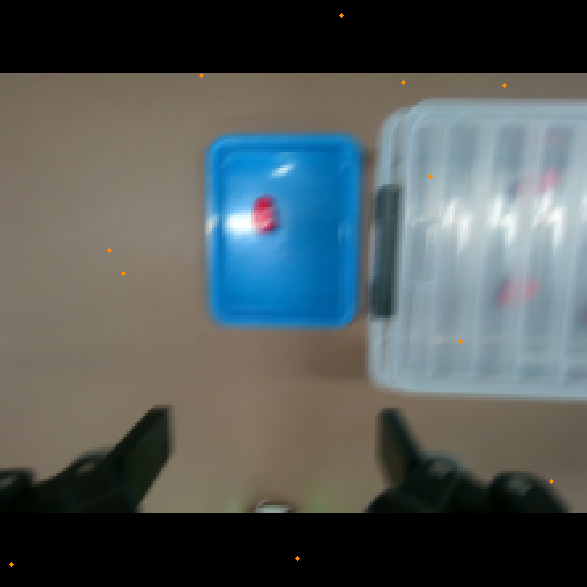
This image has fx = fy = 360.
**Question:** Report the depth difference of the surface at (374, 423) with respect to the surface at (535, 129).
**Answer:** That's about 11.7 inches.

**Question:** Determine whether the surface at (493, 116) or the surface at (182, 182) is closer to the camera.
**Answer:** It looks like the surface at (493, 116) is nearer.

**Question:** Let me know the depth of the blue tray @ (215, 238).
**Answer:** Approximately 24.9 inches.

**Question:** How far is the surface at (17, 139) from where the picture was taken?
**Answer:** Its depth is about 25.1 inches.

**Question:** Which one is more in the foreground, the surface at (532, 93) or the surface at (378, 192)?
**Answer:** The surface at (378, 192) is nearer.

